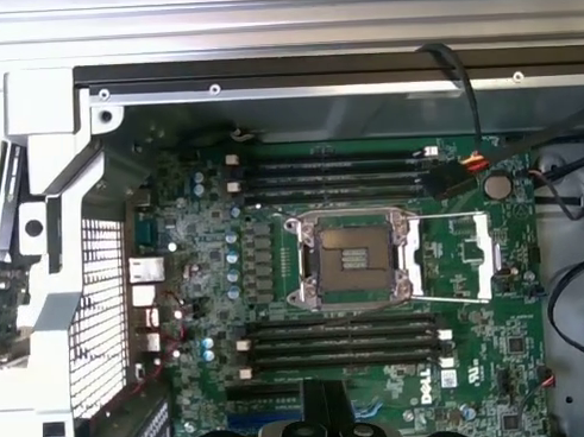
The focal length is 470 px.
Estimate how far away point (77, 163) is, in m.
0.22
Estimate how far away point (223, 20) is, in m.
0.38
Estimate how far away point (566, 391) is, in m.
0.36
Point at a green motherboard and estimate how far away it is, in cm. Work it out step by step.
Position in the image: (316, 266)
Edge pixels: (159, 311), (538, 297)
Size in pixels = √((538 − 159)² + (311 − 297)²) = 379 px
Real size ≈ 28.9 cm
Depth = focal length × real size ÷ size in pixels = 470 × 28.9 ÷ 379 = 35.8 cm
